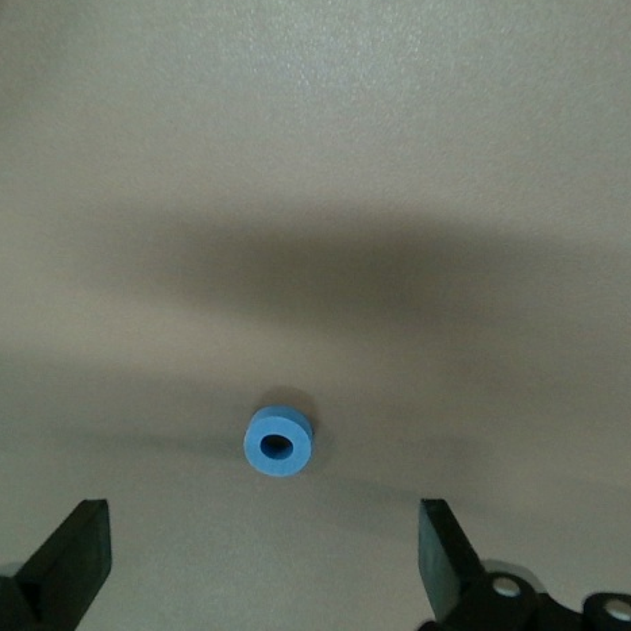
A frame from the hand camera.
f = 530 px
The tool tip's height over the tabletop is 32 mm.
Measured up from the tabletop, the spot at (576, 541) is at 0 mm.
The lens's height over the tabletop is 166 mm.
